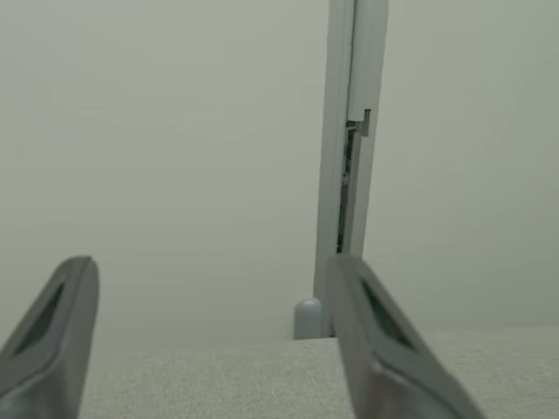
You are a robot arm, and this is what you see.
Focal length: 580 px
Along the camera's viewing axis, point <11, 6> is 24 inches out.
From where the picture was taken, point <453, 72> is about 29 inches away.
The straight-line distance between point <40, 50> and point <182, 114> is 7 inches.
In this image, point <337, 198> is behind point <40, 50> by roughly 5 inches.
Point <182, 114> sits 27 inches from the camera.
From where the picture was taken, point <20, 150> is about 26 inches away.
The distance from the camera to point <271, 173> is 29 inches.
